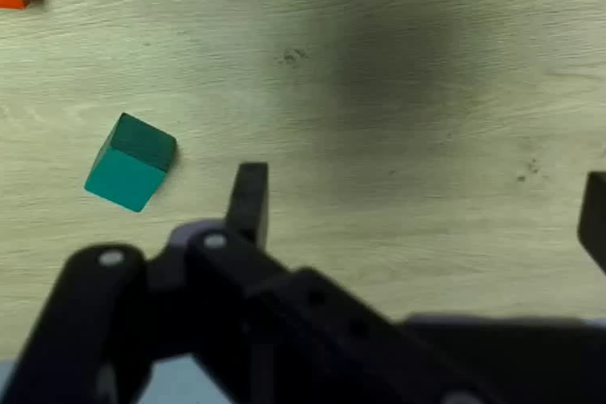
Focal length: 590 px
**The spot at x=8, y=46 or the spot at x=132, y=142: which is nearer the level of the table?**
the spot at x=8, y=46

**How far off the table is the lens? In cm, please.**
41.4 cm

